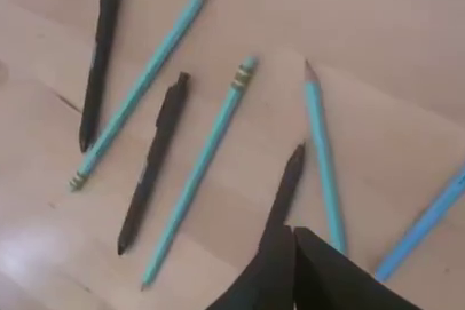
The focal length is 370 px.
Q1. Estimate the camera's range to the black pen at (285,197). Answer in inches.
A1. 8.8 inches

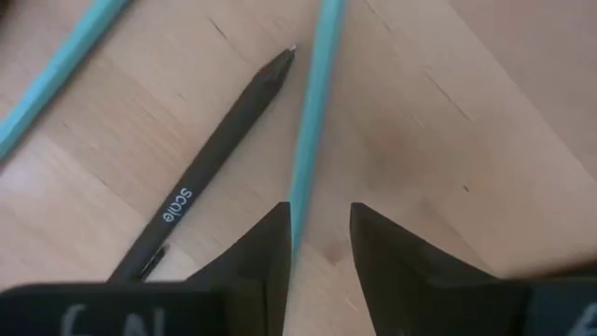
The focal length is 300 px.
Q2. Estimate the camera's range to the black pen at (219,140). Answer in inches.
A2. 4.4 inches

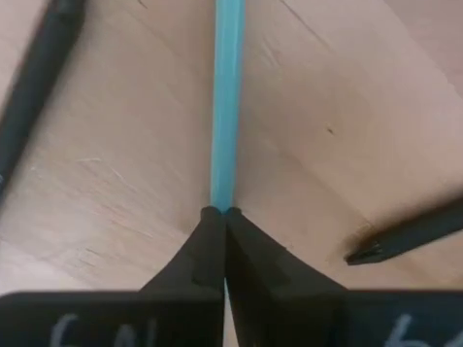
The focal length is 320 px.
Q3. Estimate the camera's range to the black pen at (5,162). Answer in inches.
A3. 3.8 inches

